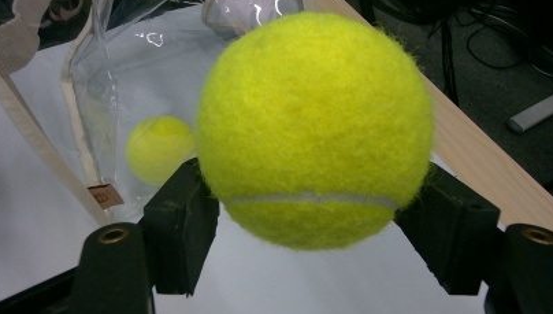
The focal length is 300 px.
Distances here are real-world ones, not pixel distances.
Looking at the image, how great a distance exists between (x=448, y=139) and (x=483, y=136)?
50mm

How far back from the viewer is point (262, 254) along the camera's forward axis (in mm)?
275

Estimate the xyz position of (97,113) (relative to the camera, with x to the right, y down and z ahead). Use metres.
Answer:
(-0.204, -0.050, 0.341)

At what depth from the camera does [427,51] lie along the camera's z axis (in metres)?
1.35

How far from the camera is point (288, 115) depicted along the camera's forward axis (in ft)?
0.20

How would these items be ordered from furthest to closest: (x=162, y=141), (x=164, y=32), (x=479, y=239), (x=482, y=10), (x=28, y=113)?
(x=482, y=10)
(x=164, y=32)
(x=162, y=141)
(x=28, y=113)
(x=479, y=239)

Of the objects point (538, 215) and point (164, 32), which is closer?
point (538, 215)

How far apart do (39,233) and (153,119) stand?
153mm

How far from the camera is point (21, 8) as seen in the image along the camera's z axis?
6.97 inches

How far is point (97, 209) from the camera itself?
0.841 ft

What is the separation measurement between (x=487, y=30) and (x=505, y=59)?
19.4 cm

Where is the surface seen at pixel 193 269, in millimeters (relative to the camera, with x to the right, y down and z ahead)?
(-21, 29, 77)

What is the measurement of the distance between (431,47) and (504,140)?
531 millimetres

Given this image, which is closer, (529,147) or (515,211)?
(515,211)

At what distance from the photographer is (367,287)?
0.26m

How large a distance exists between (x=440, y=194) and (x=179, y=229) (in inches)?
2.60

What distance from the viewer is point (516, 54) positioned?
1.36m

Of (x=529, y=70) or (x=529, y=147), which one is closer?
(x=529, y=147)

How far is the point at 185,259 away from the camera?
0.07 m

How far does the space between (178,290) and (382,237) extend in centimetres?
25.2

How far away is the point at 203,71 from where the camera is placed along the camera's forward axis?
1.262 ft

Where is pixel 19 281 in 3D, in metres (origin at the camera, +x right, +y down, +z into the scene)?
(-0.221, 0.107, 0.257)

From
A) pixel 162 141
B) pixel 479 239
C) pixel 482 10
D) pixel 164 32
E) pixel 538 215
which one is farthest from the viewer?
pixel 482 10
